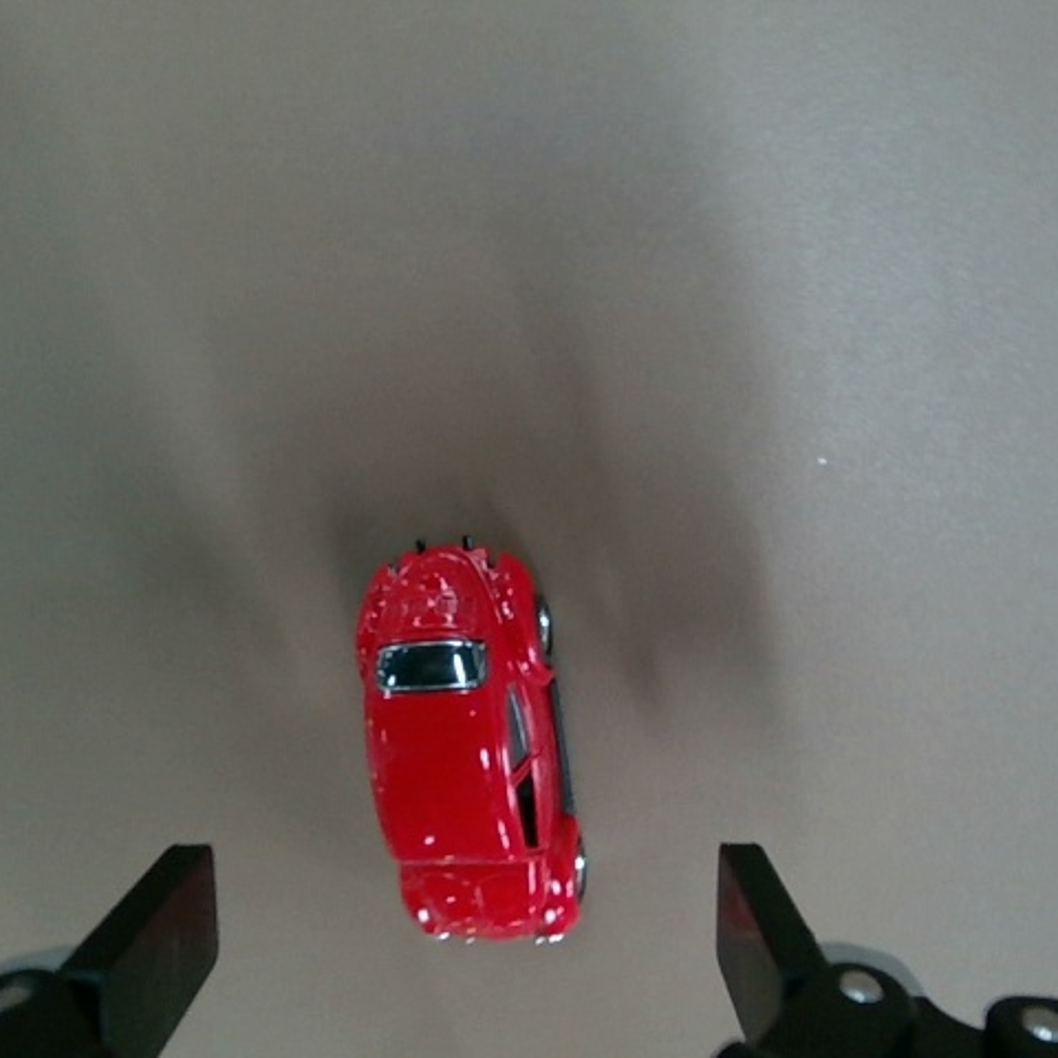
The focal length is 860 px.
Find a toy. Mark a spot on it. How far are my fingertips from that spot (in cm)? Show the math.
Where the fingertips would meet: pixel (469, 861), depth ≈ 16.4 cm
Toy: pixel (468, 770), depth ≈ 17.1 cm
Forward = object depth - fingertip depth = 17.1 - 16.4 = 0.7 cm
Right of the fingertips ≈ -0.1 cm
Down from the fingertips ≈ -1.6 cm
Total distance = sqrt(forward^2 + right^2 + down^2) = sqrt(0.7^2 + (-0.1)^2 + (-1.6)^2) = 1.7 cm
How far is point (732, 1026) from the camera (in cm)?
22.7
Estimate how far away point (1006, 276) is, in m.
0.161
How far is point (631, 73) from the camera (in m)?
0.162
